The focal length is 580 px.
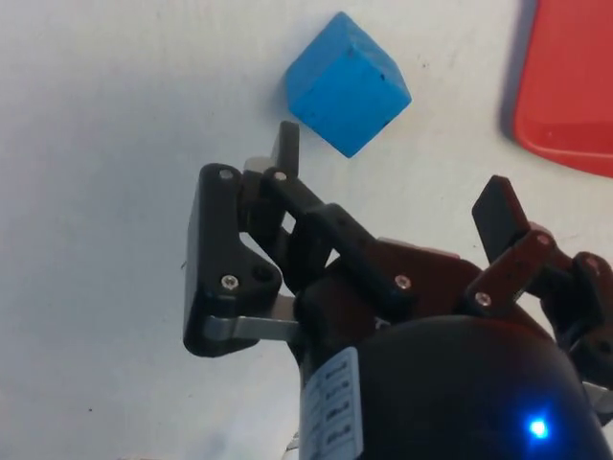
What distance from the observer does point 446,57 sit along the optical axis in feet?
1.19

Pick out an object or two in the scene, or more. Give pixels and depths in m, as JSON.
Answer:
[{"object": "large blue block", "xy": [347, 83], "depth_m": 0.317}, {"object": "red tray", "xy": [567, 86], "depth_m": 0.372}]

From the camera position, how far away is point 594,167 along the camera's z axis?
397 mm

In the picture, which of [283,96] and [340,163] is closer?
[283,96]

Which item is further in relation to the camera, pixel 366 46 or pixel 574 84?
pixel 574 84

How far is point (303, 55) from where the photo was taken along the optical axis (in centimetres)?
35.3

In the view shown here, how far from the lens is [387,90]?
1.050 ft

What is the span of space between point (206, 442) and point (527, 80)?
1.540ft

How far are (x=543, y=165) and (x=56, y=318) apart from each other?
40.3 cm

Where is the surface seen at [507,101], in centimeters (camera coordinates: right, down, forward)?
(13.0, -9.1, 38.4)

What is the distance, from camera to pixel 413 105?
1.254 feet

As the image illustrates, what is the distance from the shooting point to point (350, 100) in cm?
32.3

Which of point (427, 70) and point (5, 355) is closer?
point (427, 70)

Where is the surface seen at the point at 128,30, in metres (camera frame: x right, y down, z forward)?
(-0.105, -0.123, 0.343)

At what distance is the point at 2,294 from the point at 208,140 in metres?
0.22

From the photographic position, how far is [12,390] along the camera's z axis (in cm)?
54.8

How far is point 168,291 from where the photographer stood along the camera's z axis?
0.48m

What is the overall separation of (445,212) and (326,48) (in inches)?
6.65
